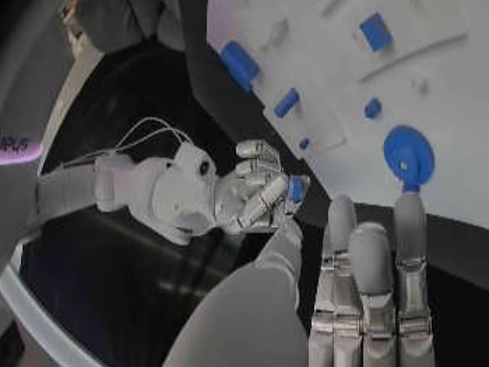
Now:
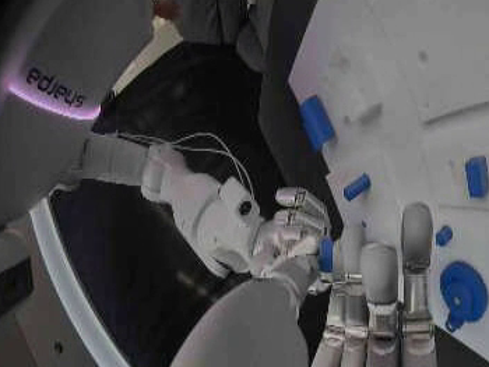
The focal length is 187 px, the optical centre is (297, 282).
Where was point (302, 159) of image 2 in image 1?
[240, 109]
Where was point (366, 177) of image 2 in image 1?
[294, 91]
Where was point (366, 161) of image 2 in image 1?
[290, 76]
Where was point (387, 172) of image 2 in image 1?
[309, 76]
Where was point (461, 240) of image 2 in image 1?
[389, 104]
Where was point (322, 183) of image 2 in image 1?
[263, 122]
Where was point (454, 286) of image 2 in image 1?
[398, 153]
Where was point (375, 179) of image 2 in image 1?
[301, 89]
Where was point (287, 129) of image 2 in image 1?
[219, 87]
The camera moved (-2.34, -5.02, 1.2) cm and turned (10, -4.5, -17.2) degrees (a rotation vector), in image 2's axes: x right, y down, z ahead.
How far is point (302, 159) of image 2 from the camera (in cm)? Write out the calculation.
Same point in image 1: (240, 109)
Lens distortion: too large to triangulate
Depth ≈ 42.2 cm
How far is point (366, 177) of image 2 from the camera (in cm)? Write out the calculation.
Same point in image 1: (294, 91)
Lens distortion: too large to triangulate
Depth ≈ 21.9 cm
